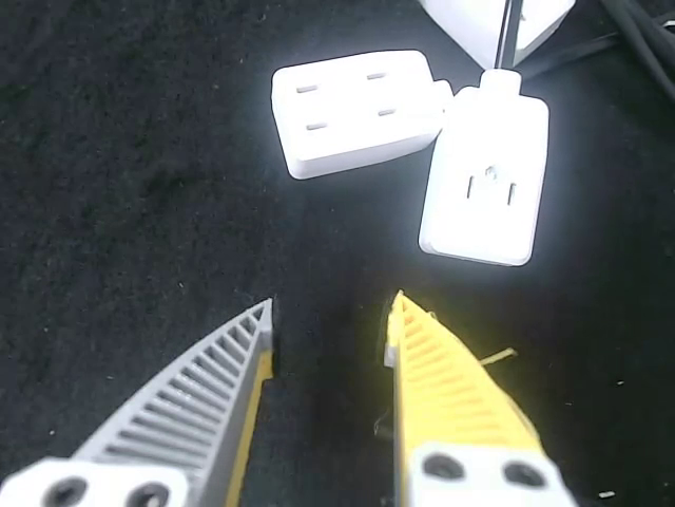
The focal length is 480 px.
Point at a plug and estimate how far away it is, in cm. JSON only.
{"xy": [362, 110], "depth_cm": 13.9}
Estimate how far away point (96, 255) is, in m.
0.152
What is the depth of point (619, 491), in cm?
14.0
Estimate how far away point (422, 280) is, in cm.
15.1
